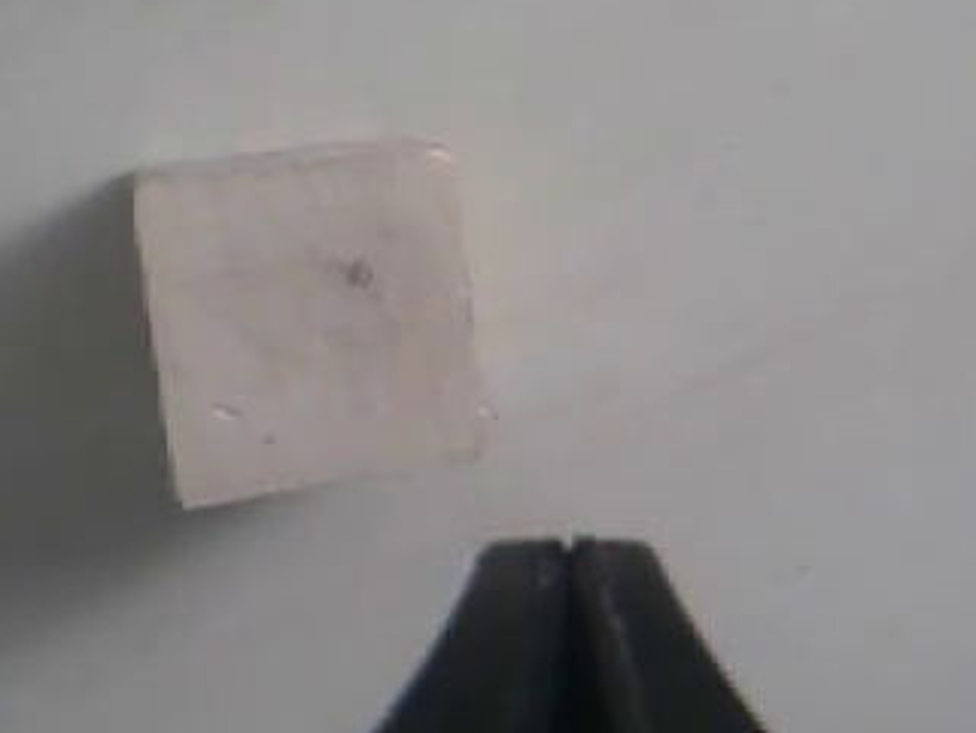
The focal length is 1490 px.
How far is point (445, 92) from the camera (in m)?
0.22
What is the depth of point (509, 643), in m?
0.10
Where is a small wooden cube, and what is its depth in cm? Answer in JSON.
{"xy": [305, 269], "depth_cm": 18.2}
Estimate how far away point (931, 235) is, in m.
0.25
